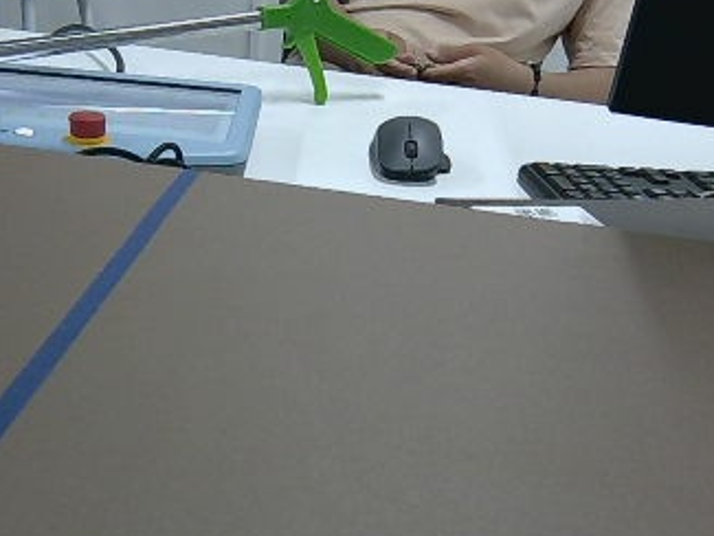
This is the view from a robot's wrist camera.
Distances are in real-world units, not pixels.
> For the log: distance between the spot at pixel column 543, row 266 and the spot at pixel column 482, row 332? No need to be exact.
0.09 metres
> What depth would a depth sensor at the camera report for the spot at pixel column 183, row 348? No need to be exact.
0.39 metres
> Is the spot at pixel column 497, row 466 at a shallower depth than the spot at pixel column 482, row 332? True or false?
true
